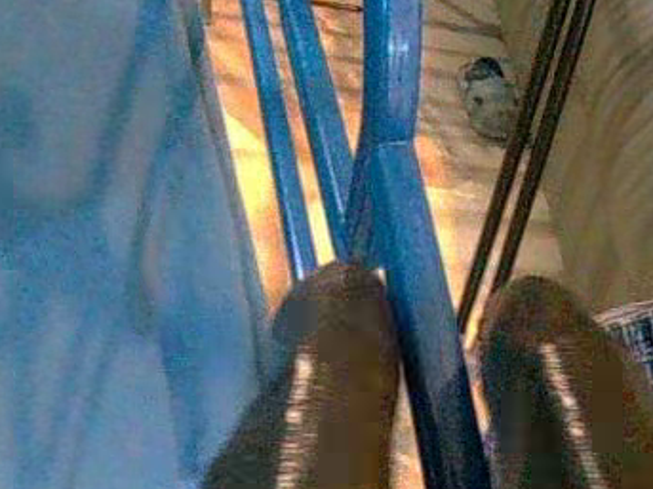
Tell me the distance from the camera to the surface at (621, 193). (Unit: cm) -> Roughly 80.6 centimeters.
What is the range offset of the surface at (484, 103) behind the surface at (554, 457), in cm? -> Roughly 107.6 centimeters.
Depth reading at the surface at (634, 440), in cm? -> Roughly 6.3 centimeters.
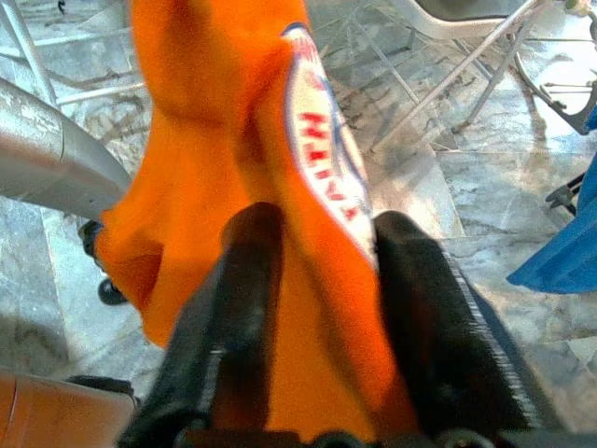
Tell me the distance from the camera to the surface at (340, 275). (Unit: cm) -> Roughly 6.6 centimeters.
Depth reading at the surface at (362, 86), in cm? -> Roughly 126.9 centimeters.
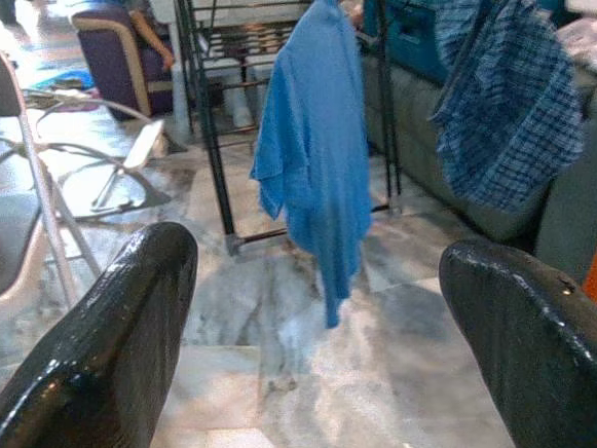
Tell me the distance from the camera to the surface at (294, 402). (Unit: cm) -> Roughly 89.4 centimeters.
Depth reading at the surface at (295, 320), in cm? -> Roughly 106.7 centimeters.
